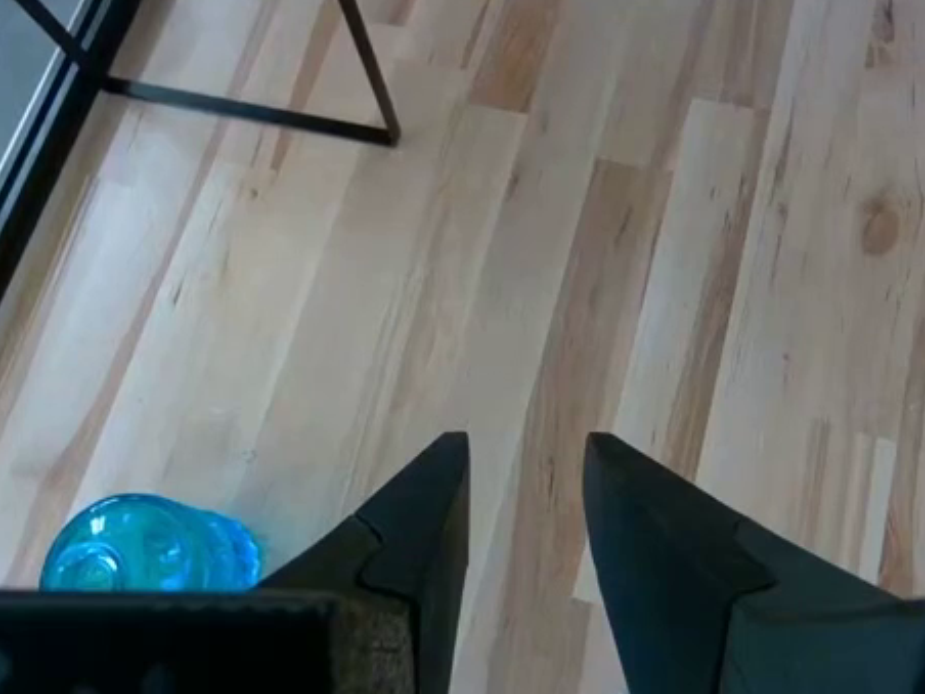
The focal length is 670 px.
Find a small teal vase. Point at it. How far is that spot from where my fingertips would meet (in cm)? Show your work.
Where the fingertips would meet: at (536, 463), depth ~ 11.0 cm
Small teal vase: at (150, 547), depth ~ 26.4 cm
Forward = object depth - fingertip depth = 26.4 - 11.0 = 15.4 cm
Right of the fingertips ~ -14.0 cm
Down from the fingertips ~ 6.1 cm
Distance = sqrt(forward**2 + right**2 + down**2) = sqrt(15.4**2 + (-14.0)**2 + 6.1**2) = 21.7 cm
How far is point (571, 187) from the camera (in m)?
0.369
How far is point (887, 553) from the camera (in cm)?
30.4
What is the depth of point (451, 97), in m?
0.393
